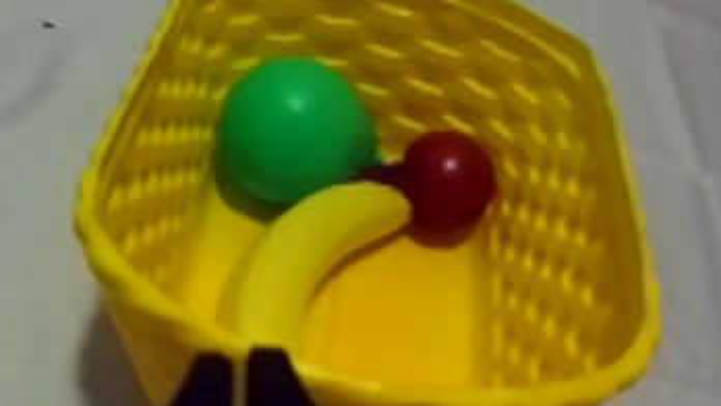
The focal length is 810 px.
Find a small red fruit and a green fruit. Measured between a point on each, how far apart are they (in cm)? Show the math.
Small red fruit: pixel (448, 181), depth ≈ 35.0 cm
Green fruit: pixel (295, 129), depth ≈ 33.5 cm
Difference across the image ≈ 7.1 cm
Depth difference = 35.0 - 33.5 = 1.5 cm
Straight-line distance = sqrt(difference across the image^2 + depth difference^2) = sqrt(7.1^2 + 1.5^2) = 7.3 cm
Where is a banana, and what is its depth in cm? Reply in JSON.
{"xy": [309, 255], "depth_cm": 31.5}
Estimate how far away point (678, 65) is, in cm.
54.4
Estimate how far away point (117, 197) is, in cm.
25.3
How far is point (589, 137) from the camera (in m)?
0.31
